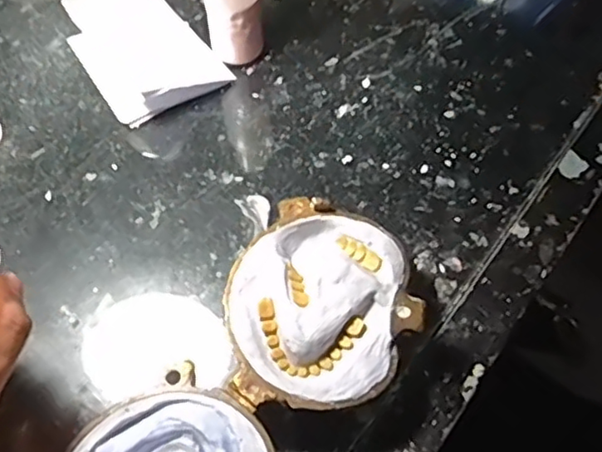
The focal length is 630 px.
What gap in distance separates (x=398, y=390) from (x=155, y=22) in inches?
12.66

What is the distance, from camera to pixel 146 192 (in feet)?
1.282

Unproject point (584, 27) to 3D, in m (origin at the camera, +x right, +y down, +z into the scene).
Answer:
(0.209, -0.146, 0.462)

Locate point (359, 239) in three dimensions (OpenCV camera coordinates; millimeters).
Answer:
(31, 7, 333)

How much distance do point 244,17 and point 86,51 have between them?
0.123 metres

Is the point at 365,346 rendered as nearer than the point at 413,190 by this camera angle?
Yes

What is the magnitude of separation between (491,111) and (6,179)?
321 millimetres

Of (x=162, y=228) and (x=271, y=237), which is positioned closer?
(x=271, y=237)

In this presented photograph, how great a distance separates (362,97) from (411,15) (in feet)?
0.320

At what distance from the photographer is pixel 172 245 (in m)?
0.370

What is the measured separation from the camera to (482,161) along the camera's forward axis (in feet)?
1.312

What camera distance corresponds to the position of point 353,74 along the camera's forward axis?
446 millimetres

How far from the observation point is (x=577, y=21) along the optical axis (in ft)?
1.529

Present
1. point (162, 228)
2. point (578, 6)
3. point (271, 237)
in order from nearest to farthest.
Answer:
point (271, 237), point (162, 228), point (578, 6)

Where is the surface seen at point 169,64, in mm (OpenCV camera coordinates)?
(-94, -116, 450)

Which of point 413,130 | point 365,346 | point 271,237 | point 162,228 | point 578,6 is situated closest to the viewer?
point 365,346

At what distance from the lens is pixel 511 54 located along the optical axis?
453mm

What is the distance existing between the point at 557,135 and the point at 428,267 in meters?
0.137

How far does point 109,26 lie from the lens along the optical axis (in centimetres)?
46.1

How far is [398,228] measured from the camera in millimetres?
374

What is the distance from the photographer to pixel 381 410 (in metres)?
0.317

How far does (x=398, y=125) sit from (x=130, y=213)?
0.599 ft

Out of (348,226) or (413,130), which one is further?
(413,130)
